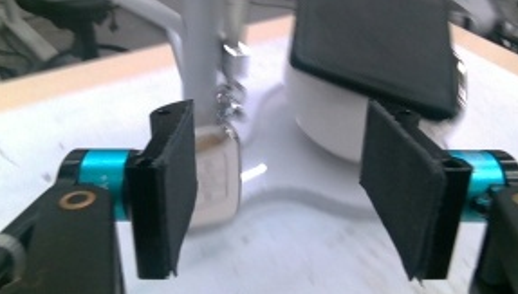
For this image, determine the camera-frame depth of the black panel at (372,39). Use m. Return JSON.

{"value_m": 0.246}

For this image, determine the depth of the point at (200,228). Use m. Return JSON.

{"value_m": 0.265}

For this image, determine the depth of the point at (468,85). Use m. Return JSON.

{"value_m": 0.459}

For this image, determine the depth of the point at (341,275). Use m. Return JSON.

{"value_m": 0.255}

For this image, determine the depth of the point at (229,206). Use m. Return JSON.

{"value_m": 0.247}

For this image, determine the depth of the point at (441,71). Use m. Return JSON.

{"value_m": 0.255}

